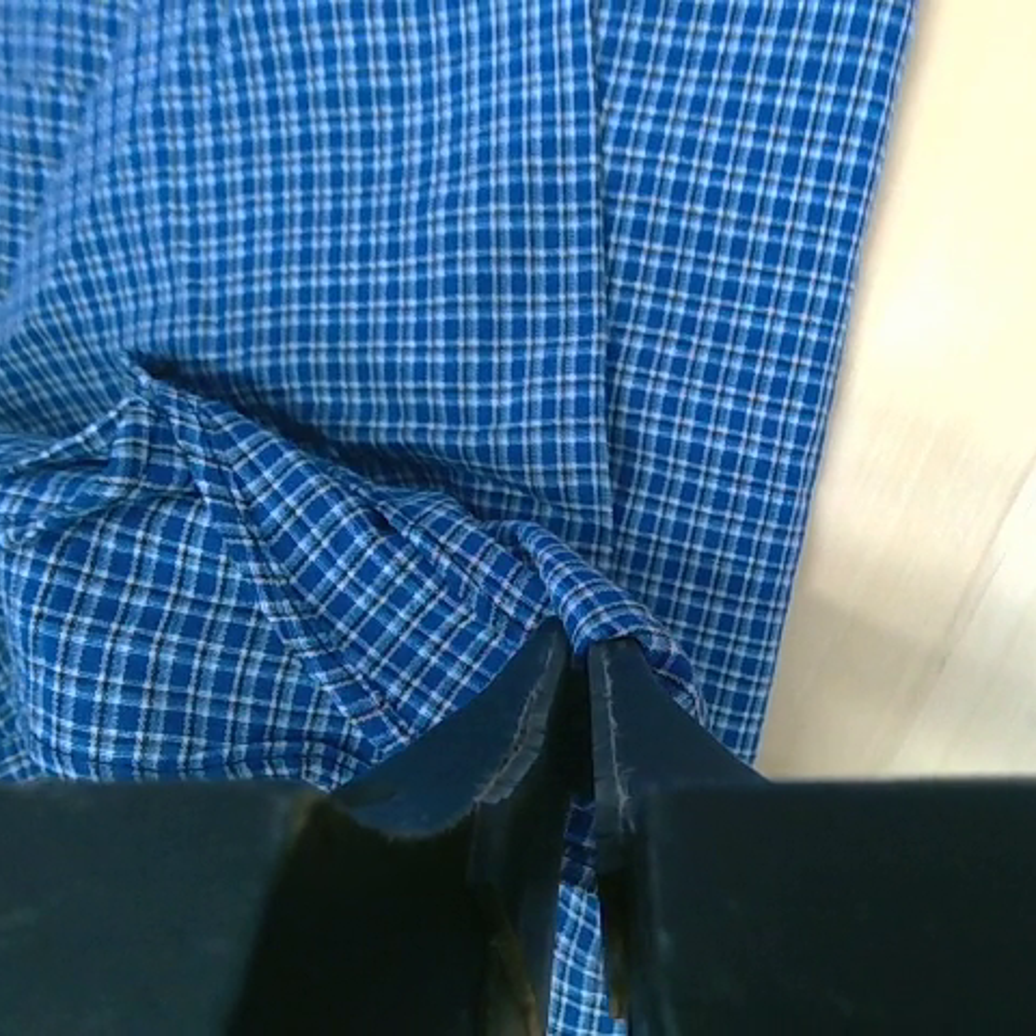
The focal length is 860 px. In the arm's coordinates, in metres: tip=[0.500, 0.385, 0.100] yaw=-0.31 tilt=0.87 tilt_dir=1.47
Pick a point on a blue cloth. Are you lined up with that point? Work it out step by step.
Blue cloth: at (404, 329)
Going straight down, the gripper lands at: (583, 634)
Offset right in the picture ~ -0.053 m
Offset up in the picture ~ 0.064 m
Picture right, in the arm's axes = (cos(yaw), sin(yaw)) = (cos(-0.31), sin(-0.31)) = (0.952, -0.305)
Picture up, in the arm's axes = (-sin(yaw), cos(yaw)) = (0.305, 0.952)
Move = offset right * picture right + offset up * picture up = -0.053 * (0.952, -0.305) + 0.064 * (0.305, 0.952) = (-0.031, 0.077) m
Goal = tip + move = (0.500, 0.385) + (-0.031, 0.077) = (0.469, 0.462) m
Distance to move = sqrt((-0.031)**2 + 0.077**2) = 0.083 m
Lined up (within 0.02 m)? 0.083 >= 0.02, so no
